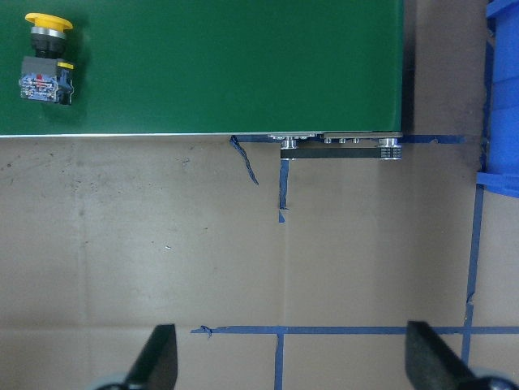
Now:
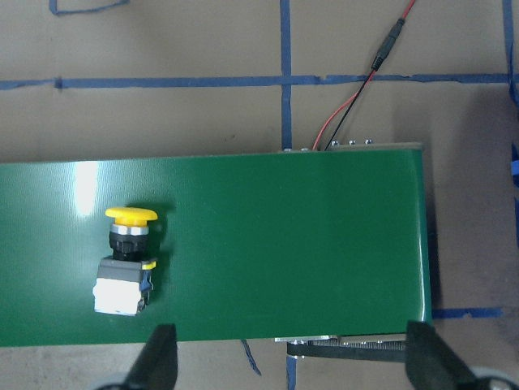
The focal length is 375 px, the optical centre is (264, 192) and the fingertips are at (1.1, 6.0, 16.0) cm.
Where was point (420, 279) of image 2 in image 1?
[393, 91]
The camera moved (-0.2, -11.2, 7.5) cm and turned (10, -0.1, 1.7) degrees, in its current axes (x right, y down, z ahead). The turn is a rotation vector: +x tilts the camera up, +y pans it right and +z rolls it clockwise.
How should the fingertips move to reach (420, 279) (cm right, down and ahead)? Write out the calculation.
Match in image 1: (393, 91)
Lens distortion: small
With the camera's turn undone = (393, 91) rotated by (-10, 0.1, -1.7) degrees = (388, 155)
Disparity in y = 155 − 279 = -124 px
Pixels from centre = 155 − 192 = -37 px
Depth = (focal length × move down − pixels from centre × move ahead) ÷ disparity = (375 × (-11.2) − (-37) × 7.5) ÷ (-124) = (-4200 − (-277.5)) ÷ (-124) = -3922.5 ÷ (-124) = 31.6 cm
Right of the camera = (x − centre x) × depth ÷ focal length = (420 − 264) × 31.6 ÷ 375 = 13.1 cm
Down from the camera = (y − centre y) × depth ÷ focal length = (279 − 192) × 31.6 ÷ 375 = 7.3 cm
From the fingertips = (right, down, depth) − fingertips = (13.1, 7.3, 31.6) − (1.1, 6.0, 16.0) = (12.0, 1.3, 15.6) cm
Would closing now pinch that exact spot? no
